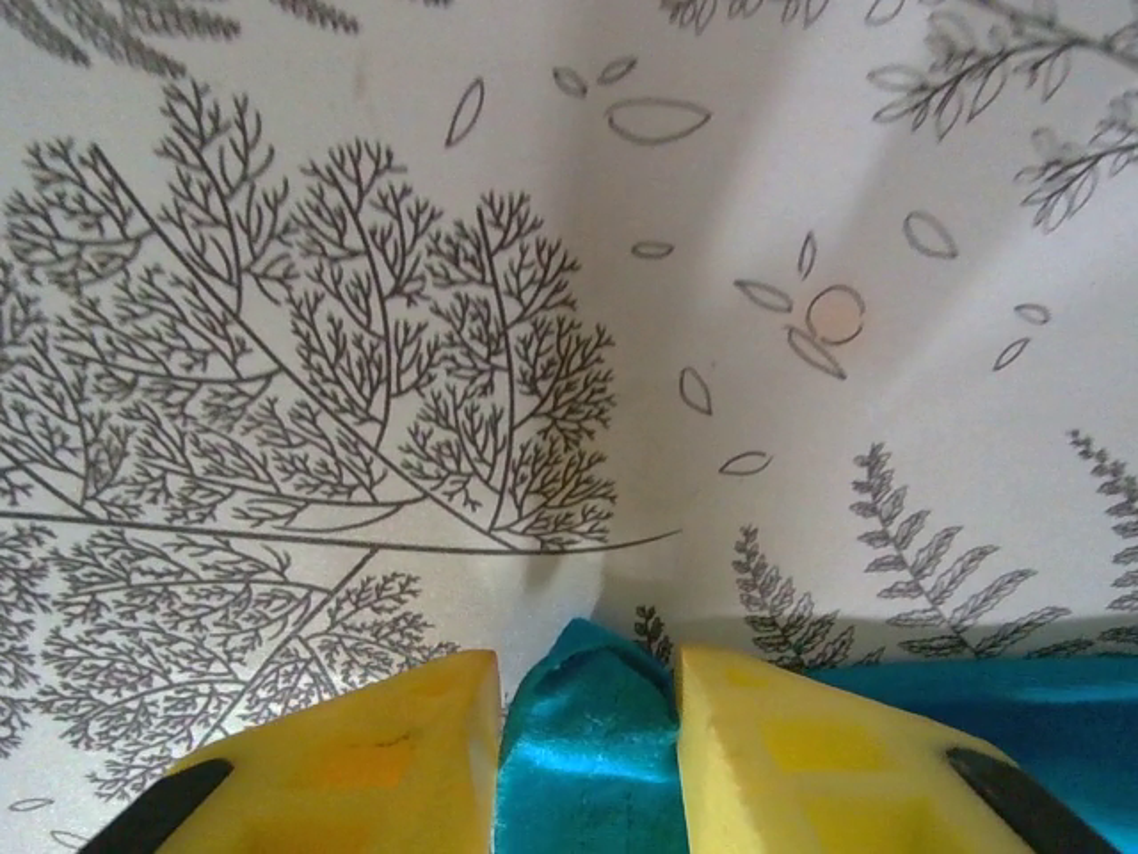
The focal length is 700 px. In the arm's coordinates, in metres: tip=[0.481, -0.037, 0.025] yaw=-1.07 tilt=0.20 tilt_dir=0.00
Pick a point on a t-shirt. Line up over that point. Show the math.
T-shirt: pixel (587, 749)
Spot straight below the gripper: (588, 681)
Offset right in the image ≈ -0.001 m
Offset up in the image ≈ -0.010 m
Image right, in the arm's axes = (cos(yaw), sin(yaw)) = (cos(-1.07), sin(-1.07)) = (0.480, -0.877)
Image up, in the arm's axes = (-sin(yaw), cos(yaw)) = (0.877, 0.480)
Move = offset right * image right + offset up * image up = -0.001 * (0.480, -0.877) + (-0.010) * (0.877, 0.480) = (-0.009, -0.004) m
New position = tip + move = (0.481, -0.037) + (-0.009, -0.004) = (0.472, -0.041) m
Length of the move = sqrt((-0.009)^2 + (-0.004)^2) = 0.010 m
Lined up already (within 0.02 m)? 0.010 < 0.02, so yes
